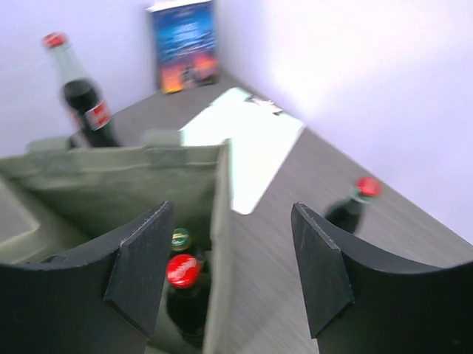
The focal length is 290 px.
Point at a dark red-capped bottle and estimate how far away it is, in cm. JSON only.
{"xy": [354, 203], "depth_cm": 36.4}
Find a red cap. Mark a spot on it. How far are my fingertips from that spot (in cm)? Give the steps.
Where the fingertips would meet: at (232, 211), depth ≈ 14.9 cm
Red cap: at (181, 272), depth ≈ 23.1 cm
Ahead = object depth - fingertip depth = 23.1 - 14.9 = 8.2 cm
Right of the fingertips ≈ -4.2 cm
Down from the fingertips ≈ 5.9 cm
Distance = √(ahead² + right² + down²) = √(8.2² + (-4.2)² + 5.9²) = 10.9 cm
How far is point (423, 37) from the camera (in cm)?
44.2
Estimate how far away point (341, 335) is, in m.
0.081
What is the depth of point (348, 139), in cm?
66.1
